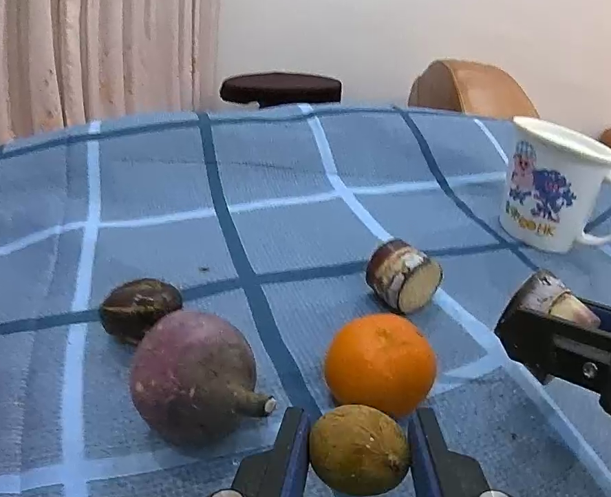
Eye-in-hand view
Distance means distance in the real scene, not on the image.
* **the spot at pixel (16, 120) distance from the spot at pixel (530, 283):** 1.464 meters
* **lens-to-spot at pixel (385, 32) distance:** 2.245 meters
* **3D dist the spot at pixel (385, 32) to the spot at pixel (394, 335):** 2.500 meters
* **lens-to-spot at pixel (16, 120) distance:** 1.089 meters
